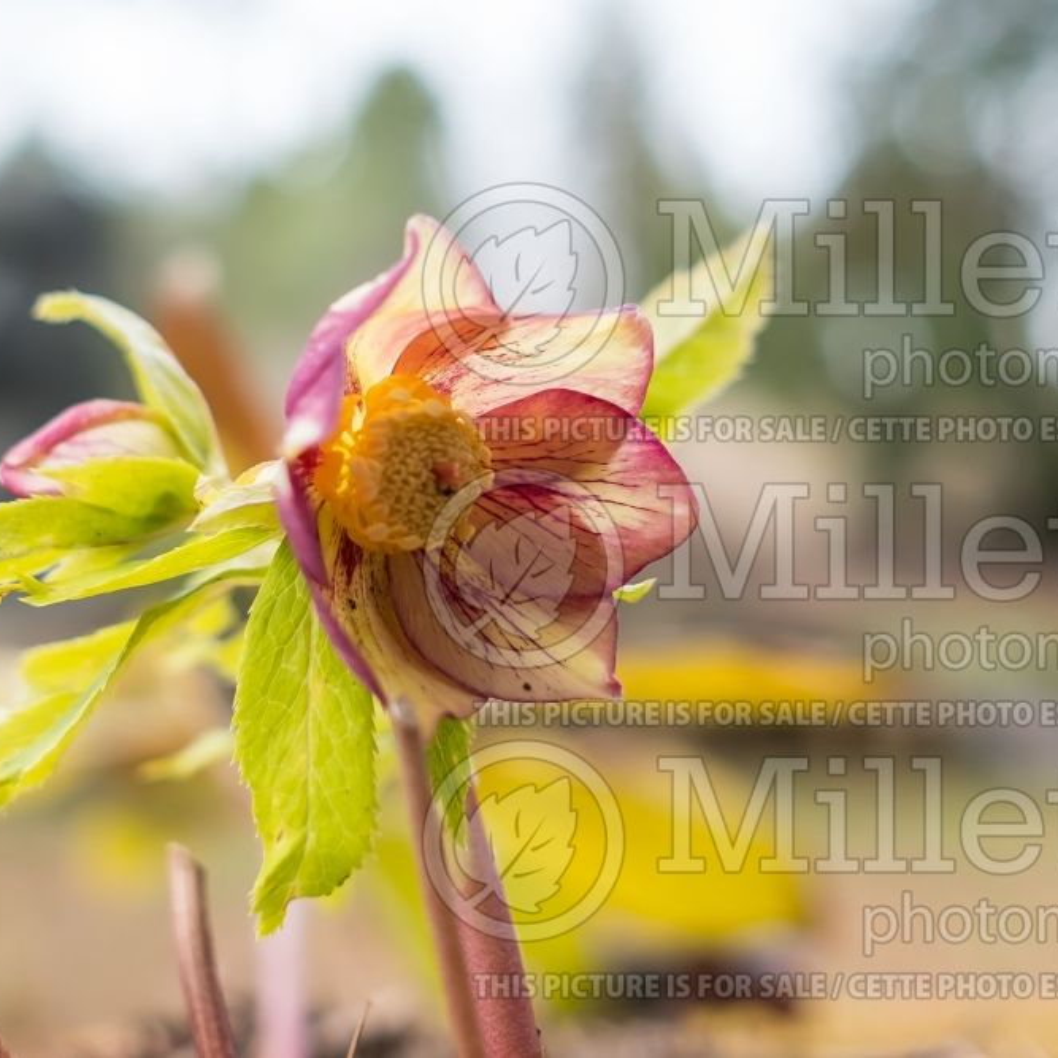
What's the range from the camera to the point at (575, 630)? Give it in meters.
0.234 m
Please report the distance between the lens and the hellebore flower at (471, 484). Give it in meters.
0.231 m
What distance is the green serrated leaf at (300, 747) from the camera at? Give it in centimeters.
22.3 cm
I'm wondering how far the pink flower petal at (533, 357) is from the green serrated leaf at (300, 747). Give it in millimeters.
57 mm
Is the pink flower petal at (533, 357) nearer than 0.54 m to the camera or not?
yes
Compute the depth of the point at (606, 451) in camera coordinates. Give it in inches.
9.4 in
